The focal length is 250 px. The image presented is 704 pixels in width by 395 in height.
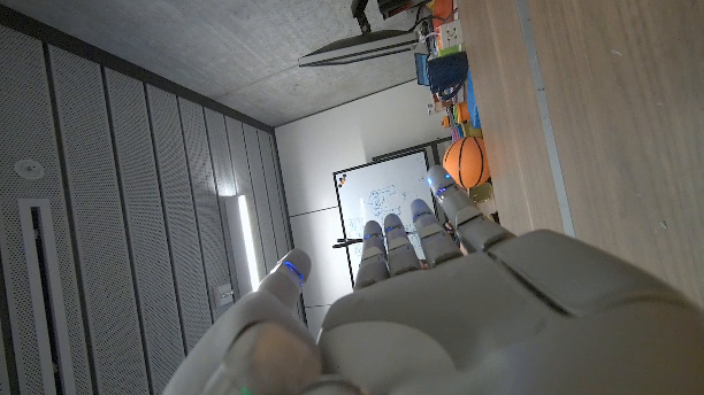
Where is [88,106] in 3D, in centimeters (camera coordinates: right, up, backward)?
(-123.5, 39.1, -120.2)

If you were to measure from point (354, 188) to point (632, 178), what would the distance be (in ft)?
6.398

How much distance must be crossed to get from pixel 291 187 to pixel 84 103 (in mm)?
1544

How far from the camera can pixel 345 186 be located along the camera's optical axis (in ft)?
6.984

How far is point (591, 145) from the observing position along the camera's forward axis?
19.6 cm

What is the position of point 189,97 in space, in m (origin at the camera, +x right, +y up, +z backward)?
(-1.103, 0.624, -1.747)

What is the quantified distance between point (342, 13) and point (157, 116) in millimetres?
1192

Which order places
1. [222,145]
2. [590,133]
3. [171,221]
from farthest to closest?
1. [222,145]
2. [171,221]
3. [590,133]

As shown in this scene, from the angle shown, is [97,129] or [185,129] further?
[185,129]

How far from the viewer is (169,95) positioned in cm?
161.1

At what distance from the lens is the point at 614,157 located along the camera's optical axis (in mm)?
174

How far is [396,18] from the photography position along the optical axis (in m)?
1.501

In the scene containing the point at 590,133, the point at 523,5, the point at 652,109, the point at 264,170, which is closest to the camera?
the point at 652,109

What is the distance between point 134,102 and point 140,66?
0.216m

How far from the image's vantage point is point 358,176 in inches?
82.47

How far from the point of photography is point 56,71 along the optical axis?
112.5 centimetres

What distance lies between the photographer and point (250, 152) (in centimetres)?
223.2

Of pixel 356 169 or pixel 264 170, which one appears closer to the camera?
pixel 356 169

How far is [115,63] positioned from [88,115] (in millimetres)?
334

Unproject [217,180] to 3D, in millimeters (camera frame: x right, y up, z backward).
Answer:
(-966, 108, -1836)

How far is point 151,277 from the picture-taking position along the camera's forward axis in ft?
4.240

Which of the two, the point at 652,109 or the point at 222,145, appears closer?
the point at 652,109

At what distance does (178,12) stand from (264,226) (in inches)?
56.18
